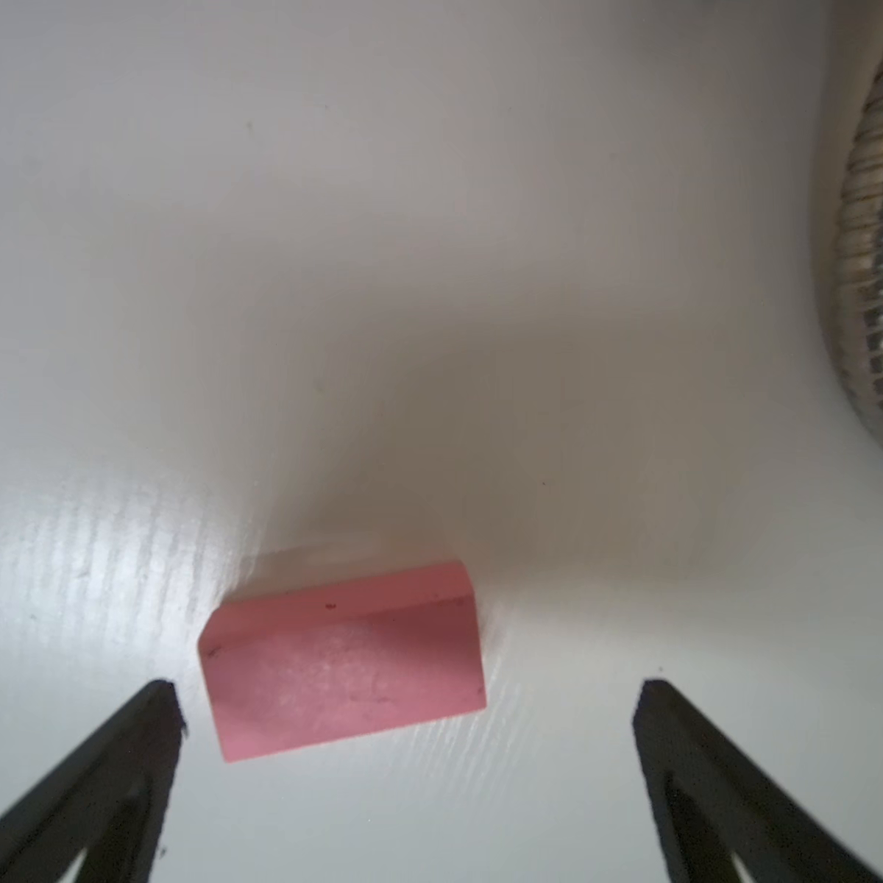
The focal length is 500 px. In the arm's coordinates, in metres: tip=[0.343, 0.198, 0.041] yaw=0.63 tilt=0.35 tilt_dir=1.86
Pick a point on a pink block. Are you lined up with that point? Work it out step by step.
Pink block: at (343, 661)
Spot straight below the gripper: (392, 678)
Offset right in the image ≈ -0.011 m
Offset up in the image ≈ 0.004 m
Image right, in the arm's axes = (cos(yaw), sin(yaw)) = (cos(0.63), sin(0.63)) = (0.808, 0.589)
Image up, in the arm's axes = (-sin(yaw), cos(yaw)) = (-0.589, 0.808)
Move = offset right · image right + offset up · image up = -0.011 · (0.808, 0.589) + 0.004 · (-0.589, 0.808) = (-0.011, -0.003) m
New position = tip + move = (0.343, 0.198) + (-0.011, -0.003) = (0.332, 0.195) m
Length of the move = √((-0.011)² + (-0.003)²) = 0.011 m
Lined up (within 0.02 m)? 0.011 < 0.02, so yes
